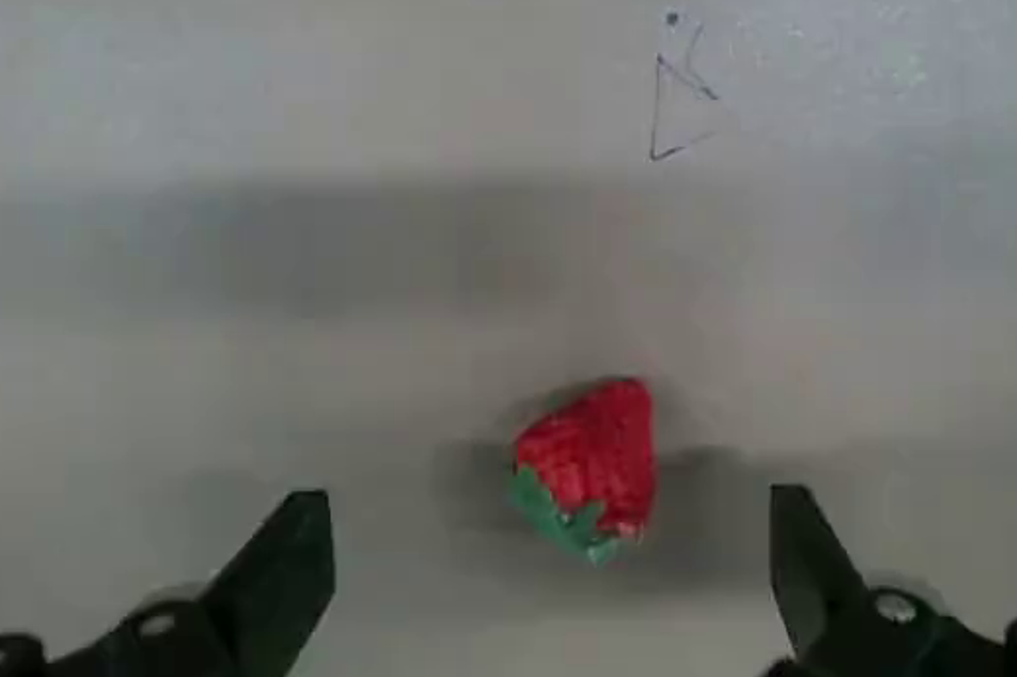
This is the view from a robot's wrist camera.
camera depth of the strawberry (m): 0.15
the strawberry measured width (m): 0.03
